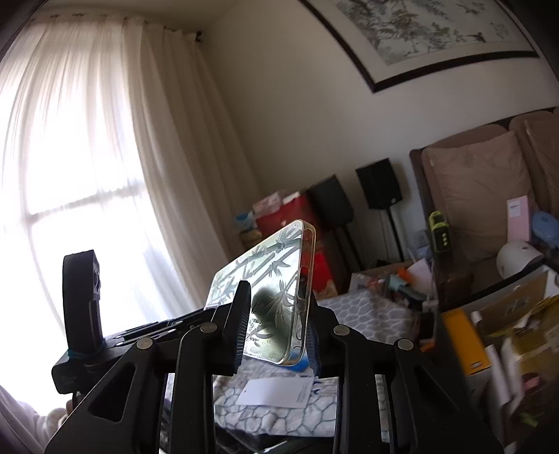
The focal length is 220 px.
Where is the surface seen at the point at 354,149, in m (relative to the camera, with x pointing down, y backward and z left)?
(-0.460, -1.077, -0.445)

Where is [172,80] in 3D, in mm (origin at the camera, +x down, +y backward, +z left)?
(-868, -905, 582)

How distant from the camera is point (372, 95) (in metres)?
0.924

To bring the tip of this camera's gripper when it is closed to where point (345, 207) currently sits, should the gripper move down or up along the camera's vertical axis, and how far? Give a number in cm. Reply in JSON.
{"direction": "up", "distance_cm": 15.0}

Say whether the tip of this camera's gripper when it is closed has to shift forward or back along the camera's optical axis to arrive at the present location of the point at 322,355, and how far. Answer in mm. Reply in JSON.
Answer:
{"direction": "back", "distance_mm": 61}

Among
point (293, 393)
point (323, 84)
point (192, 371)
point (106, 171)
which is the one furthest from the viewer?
point (323, 84)

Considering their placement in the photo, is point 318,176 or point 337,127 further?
point 318,176

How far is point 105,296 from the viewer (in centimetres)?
58.2

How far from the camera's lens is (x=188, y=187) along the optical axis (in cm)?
84.7

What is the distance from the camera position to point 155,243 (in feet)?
2.381

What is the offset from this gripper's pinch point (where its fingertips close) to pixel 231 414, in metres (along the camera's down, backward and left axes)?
(0.278, -0.141, 0.075)

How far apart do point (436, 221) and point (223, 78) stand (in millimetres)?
1612

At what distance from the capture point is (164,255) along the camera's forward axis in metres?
0.729

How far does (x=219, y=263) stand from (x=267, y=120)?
94.3 centimetres

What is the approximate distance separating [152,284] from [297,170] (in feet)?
3.291

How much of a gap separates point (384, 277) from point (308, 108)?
39.53 inches

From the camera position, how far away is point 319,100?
1.073 meters

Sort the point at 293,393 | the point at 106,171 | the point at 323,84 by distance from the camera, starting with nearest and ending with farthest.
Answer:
the point at 293,393
the point at 106,171
the point at 323,84

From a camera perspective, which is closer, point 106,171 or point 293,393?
point 293,393

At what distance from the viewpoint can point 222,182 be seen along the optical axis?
3.565 ft

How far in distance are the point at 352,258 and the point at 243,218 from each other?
0.614m

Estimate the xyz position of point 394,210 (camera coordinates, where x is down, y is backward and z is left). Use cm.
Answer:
(-12.4, -107.0, -66.8)

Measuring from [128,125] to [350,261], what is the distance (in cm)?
129.7

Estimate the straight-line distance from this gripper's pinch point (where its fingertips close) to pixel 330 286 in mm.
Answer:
789

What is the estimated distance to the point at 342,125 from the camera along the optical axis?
3.494 feet

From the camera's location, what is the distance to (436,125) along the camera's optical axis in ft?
2.621

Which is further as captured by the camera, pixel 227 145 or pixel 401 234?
pixel 227 145
